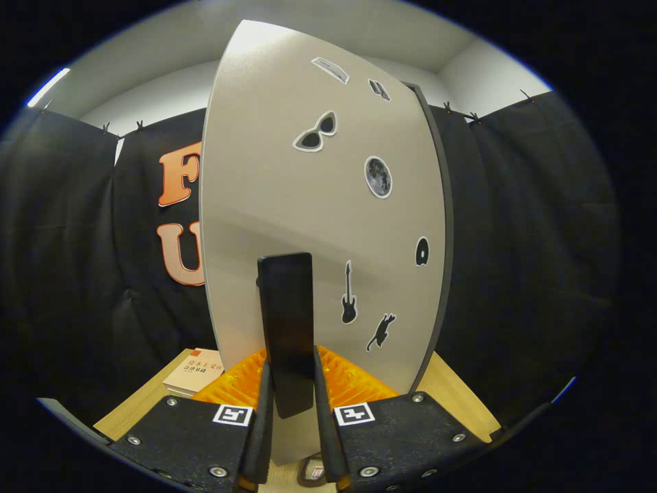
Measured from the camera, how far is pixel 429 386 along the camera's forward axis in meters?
0.51

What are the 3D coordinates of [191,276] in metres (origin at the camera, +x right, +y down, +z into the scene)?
(-0.498, 0.123, 0.703)

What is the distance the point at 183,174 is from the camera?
694 millimetres

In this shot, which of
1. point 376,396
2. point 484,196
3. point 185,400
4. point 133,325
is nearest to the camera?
point 185,400

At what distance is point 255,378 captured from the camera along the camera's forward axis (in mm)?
93

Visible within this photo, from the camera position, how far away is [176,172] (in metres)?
0.69

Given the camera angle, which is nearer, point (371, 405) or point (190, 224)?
point (371, 405)

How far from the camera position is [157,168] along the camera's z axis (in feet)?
2.24

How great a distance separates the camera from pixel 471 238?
0.78 metres

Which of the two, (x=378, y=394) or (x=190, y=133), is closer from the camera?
(x=378, y=394)

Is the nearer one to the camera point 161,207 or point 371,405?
point 371,405

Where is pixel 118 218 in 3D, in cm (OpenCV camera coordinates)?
(-86.7, -15.4, 62.2)

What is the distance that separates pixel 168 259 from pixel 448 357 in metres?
1.28

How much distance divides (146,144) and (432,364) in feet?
5.20

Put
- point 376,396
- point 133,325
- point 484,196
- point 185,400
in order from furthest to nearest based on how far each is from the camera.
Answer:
point 484,196 > point 133,325 > point 376,396 > point 185,400

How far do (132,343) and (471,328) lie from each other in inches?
57.35

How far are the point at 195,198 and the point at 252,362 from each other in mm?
787

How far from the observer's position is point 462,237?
78.4 cm

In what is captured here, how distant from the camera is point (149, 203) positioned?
68.0cm

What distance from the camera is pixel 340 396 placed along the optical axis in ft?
0.26

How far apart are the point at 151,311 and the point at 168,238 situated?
35.9 centimetres

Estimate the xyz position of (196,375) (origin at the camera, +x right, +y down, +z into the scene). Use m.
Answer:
(-0.338, 0.397, 0.425)

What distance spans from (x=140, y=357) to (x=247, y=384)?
99.3 cm
